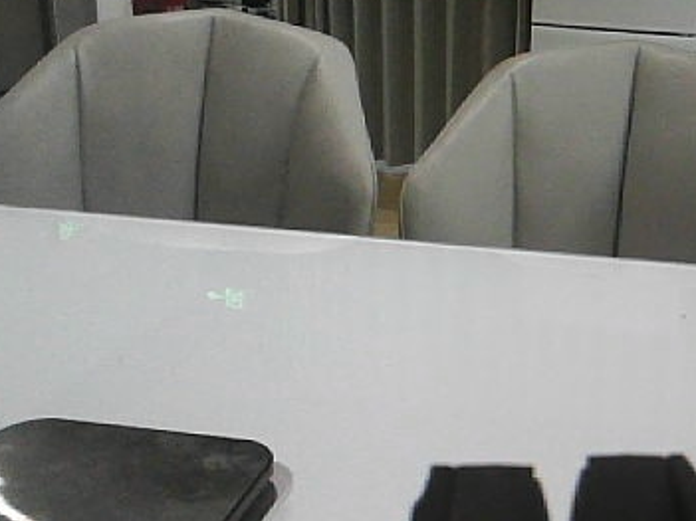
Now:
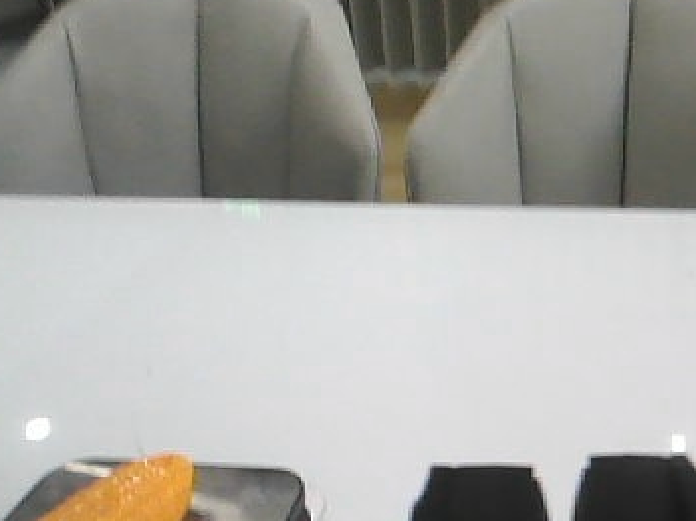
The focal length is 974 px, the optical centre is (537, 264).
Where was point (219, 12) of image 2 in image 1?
[229, 47]
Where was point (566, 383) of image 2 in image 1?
[551, 400]
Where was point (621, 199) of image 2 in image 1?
[615, 254]
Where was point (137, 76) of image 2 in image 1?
[140, 105]
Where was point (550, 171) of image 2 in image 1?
[544, 224]
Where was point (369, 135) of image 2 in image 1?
[368, 180]
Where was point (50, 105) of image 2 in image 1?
[49, 125]
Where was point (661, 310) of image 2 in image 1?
[652, 343]
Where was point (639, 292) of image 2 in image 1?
[630, 326]
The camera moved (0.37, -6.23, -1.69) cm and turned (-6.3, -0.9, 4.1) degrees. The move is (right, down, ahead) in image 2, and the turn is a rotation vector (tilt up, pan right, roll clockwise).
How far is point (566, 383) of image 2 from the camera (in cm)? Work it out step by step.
Same point in image 1: (551, 400)
Lens distortion: small
Corrected for the turn = (551, 400) rotated by (6.3, 0.9, -4.1) degrees = (572, 290)
Disparity in y = 290 - 383 = -93 px
Pixels from centre = 290 - 264 = 26 px
Depth = (focal length * move down - pixels from centre * move ahead) / disparity = (974 * (-6.23) - 26 * (-1.69)) / (-93) = (-6068.02 - (-43.94)) / (-93) = -6024.08 / (-93) = 64.8 cm
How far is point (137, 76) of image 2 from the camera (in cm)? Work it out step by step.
Same point in image 1: (140, 105)
Lens distortion: small
Corrected for the turn = (140, 105) rotated by (6.3, 0.9, -4.1) degrees = (135, 23)
Disparity in y = 23 - 76 = -53 px
Pixels from centre = 23 - 264 = -241 px
Depth = (focal length * move down - pixels from centre * move ahead) / disparity = (974 * (-6.23) - (-241) * (-1.69)) / (-53) = (-6068.02 - 407.29) / (-53) = -6475.31 / (-53) = 122.2 cm
